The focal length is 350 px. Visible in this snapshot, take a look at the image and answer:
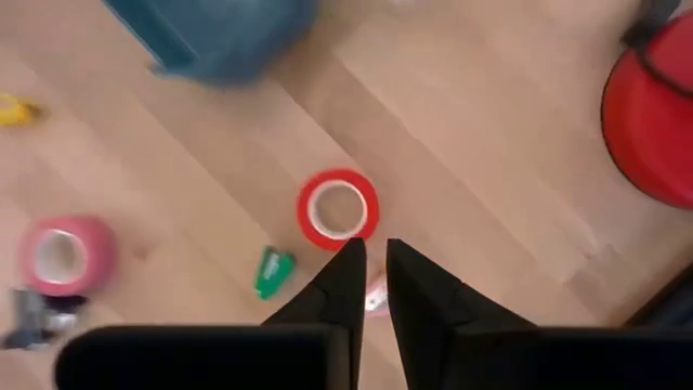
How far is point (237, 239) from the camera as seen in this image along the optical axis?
0.291 metres

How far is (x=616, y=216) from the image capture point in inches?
10.69

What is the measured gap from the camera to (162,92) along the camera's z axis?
0.295 metres

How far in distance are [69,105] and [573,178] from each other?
421 millimetres

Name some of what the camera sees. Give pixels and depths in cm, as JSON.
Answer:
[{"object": "small green stapler", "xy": [274, 270], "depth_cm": 27.4}, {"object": "red tape roll", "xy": [338, 209], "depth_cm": 28.5}]

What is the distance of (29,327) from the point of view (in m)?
0.283

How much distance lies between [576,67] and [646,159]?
85mm

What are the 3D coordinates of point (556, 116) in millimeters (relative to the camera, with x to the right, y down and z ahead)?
(166, -61, 274)

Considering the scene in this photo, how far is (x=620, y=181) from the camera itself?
0.889 ft

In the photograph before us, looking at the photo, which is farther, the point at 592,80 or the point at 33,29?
the point at 33,29

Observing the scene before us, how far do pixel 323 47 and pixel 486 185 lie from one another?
6.78 inches

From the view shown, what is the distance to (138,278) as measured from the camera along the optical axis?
11.67 inches

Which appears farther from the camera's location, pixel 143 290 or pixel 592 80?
pixel 143 290

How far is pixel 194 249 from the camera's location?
29.3 centimetres

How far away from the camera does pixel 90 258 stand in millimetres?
275

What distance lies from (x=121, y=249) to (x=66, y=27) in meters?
0.197

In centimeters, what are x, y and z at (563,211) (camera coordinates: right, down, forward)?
(17.2, 1.4, 27.4)

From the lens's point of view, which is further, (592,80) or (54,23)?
(54,23)
